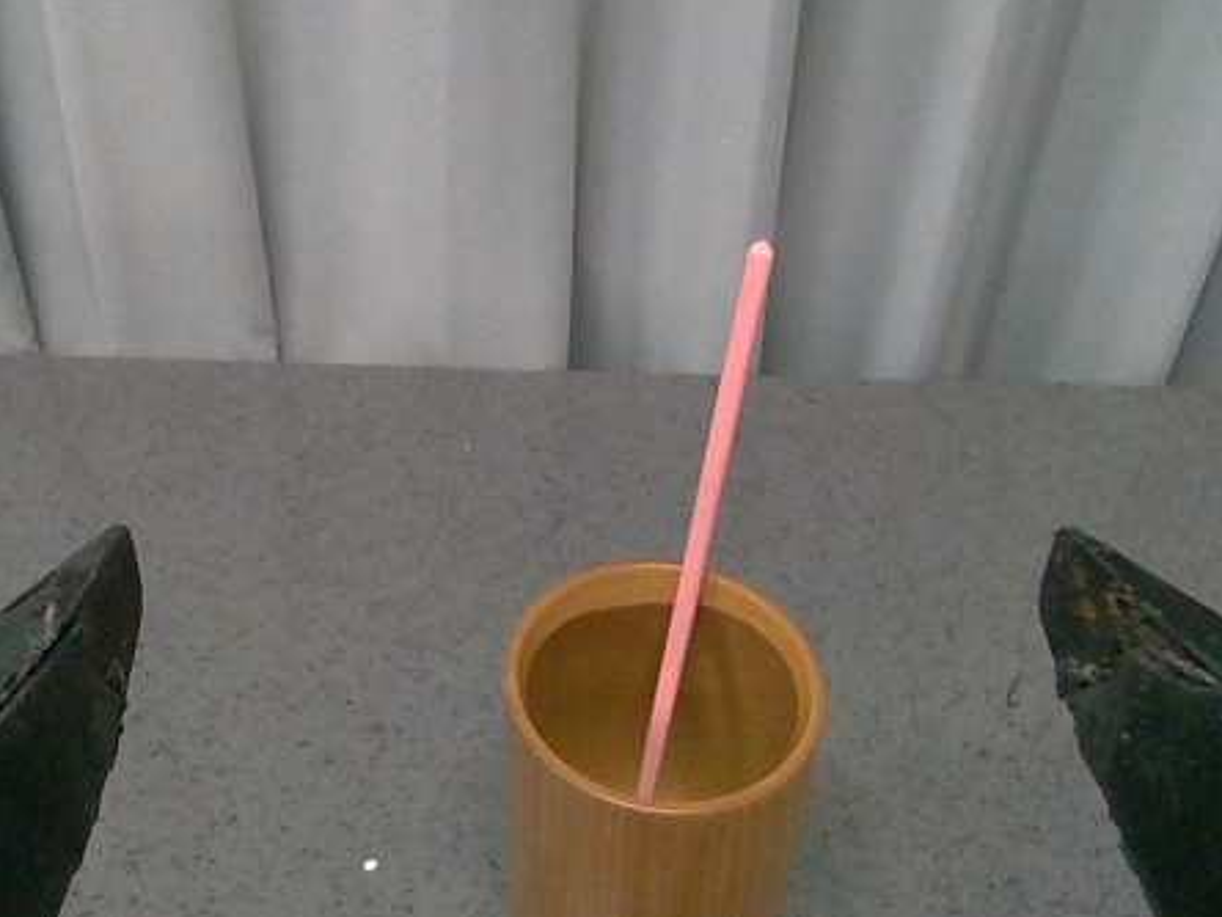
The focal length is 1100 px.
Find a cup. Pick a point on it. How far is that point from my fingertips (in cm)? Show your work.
Where the fingertips would meet: pixel (566, 557), depth ≈ 10.0 cm
Cup: pixel (617, 877), depth ≈ 26.8 cm
Ahead = object depth - fingertip depth = 26.8 - 10.0 = 16.8 cm
Right of the fingertips ≈ 2.6 cm
Down from the fingertips ≈ 11.7 cm
Distance = √(ahead² + right² + down²) = √(16.8² + 2.6² + 11.7²) = 20.6 cm
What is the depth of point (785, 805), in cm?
26.7
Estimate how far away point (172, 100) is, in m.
0.556
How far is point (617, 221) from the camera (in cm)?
62.5
